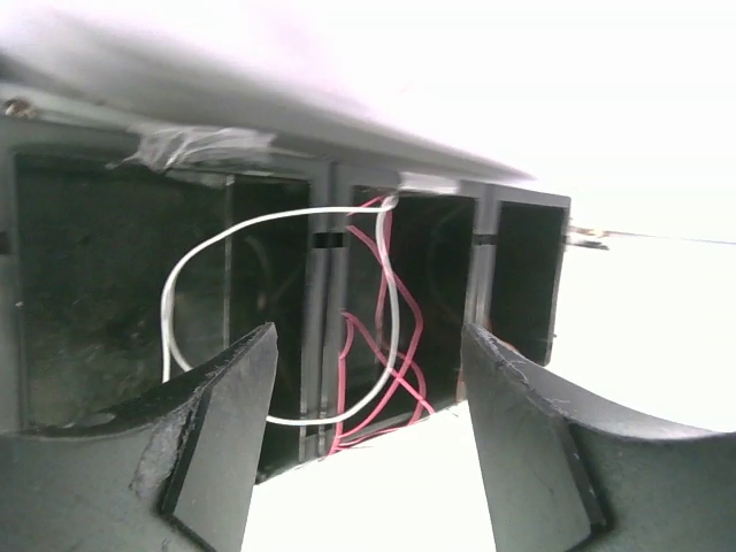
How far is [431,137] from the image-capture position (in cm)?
22.3

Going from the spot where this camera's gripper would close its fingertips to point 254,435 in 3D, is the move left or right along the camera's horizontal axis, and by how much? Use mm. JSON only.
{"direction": "left", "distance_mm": 30}

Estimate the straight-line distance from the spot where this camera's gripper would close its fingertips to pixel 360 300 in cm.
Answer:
17.0

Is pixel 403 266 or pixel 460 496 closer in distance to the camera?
pixel 403 266

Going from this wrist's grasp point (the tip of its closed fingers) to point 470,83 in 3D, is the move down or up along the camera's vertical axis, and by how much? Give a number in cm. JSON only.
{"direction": "up", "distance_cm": 8.4}

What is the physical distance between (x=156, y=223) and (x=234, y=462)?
5.97 inches

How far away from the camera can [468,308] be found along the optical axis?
0.283 m

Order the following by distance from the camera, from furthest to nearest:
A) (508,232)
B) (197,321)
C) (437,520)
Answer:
(437,520) > (508,232) > (197,321)

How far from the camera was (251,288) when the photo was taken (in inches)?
9.78

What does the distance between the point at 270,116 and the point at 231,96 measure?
2.5cm

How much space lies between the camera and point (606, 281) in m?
0.665

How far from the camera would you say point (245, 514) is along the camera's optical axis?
113 millimetres

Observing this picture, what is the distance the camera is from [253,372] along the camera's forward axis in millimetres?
120

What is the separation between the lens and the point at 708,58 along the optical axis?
0.118 metres

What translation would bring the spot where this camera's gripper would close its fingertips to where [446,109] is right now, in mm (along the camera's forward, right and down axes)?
(31, 32, -86)

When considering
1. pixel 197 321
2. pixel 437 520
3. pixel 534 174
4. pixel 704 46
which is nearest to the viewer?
pixel 704 46

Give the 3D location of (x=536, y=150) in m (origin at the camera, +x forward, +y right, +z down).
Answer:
(0.236, 0.087, -0.068)

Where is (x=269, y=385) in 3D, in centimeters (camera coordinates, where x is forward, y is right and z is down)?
(13.8, -3.2, 3.3)

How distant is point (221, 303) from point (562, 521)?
21.0 centimetres

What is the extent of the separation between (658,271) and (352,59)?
666 mm

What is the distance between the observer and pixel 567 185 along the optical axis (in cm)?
34.0

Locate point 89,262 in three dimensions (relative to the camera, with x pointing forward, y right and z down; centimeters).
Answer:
(20.1, -12.8, -0.8)

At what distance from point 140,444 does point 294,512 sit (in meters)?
0.293

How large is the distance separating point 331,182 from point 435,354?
0.503 ft

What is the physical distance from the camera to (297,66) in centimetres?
14.3

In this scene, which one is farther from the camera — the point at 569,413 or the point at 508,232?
the point at 508,232
